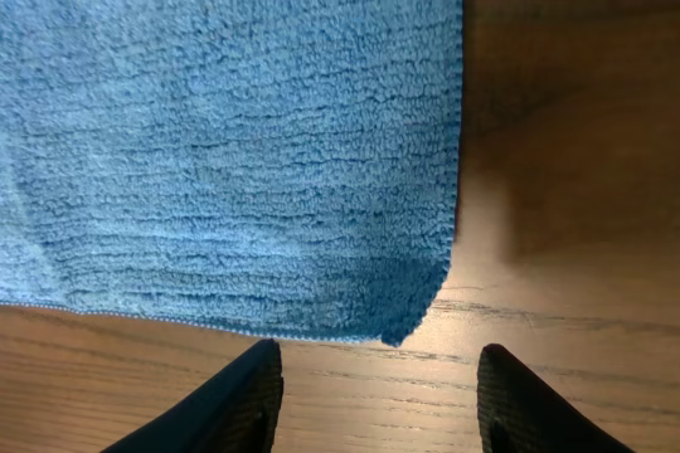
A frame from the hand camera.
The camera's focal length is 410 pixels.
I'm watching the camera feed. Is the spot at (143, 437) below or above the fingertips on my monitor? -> below
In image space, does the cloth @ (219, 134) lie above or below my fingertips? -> above
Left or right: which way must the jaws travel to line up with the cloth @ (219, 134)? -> left
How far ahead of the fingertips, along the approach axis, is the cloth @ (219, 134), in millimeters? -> 47
